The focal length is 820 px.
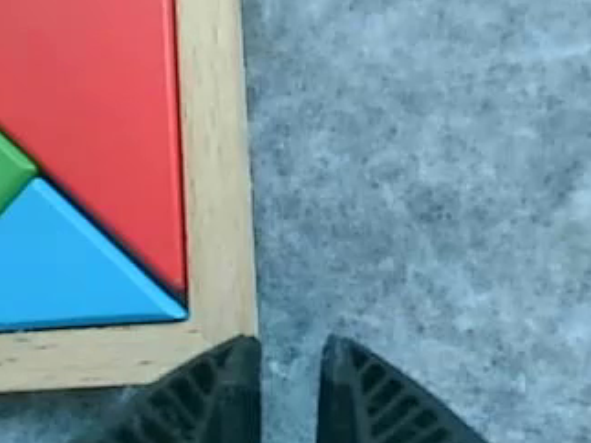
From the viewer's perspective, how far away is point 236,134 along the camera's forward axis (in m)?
0.138

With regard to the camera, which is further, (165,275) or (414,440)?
(165,275)

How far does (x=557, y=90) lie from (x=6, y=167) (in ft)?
0.309

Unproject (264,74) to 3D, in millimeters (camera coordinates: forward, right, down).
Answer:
(146, -6, -26)

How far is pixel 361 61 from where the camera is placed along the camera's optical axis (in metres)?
0.144

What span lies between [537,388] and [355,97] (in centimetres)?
5.8

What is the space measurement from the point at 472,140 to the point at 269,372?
0.053 meters

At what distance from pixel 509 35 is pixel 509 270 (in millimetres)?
40

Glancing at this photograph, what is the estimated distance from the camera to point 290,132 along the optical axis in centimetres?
14.5

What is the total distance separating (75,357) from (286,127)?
53mm

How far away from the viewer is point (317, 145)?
0.144m

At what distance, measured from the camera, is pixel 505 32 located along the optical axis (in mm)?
142

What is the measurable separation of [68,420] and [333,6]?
0.281 feet

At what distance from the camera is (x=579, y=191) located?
0.137 meters

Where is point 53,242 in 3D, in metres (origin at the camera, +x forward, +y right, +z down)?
(0.138, -0.040, 0.003)

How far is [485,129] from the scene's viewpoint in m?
0.141

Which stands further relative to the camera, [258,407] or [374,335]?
[374,335]

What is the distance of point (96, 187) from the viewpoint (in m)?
0.138

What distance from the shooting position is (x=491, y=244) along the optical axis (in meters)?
0.139

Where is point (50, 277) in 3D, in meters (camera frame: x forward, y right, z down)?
(0.137, -0.040, 0.009)
